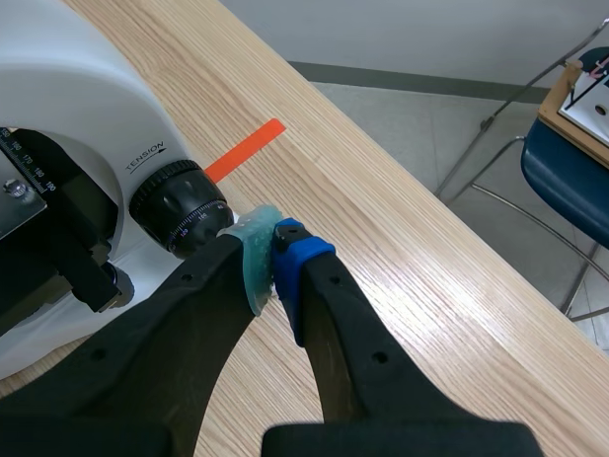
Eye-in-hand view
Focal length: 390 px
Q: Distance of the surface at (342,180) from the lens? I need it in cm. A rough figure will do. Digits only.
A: 43
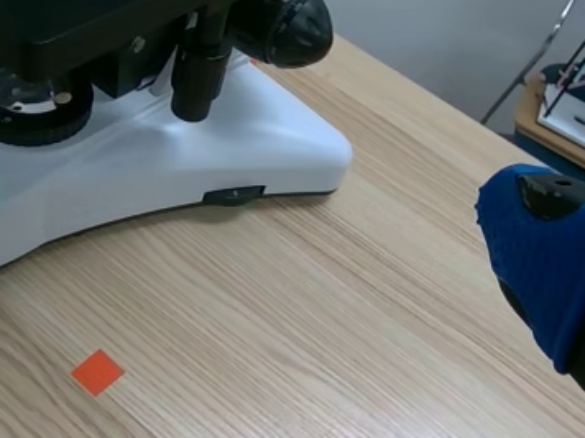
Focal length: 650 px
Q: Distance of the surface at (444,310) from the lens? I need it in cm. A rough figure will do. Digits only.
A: 43
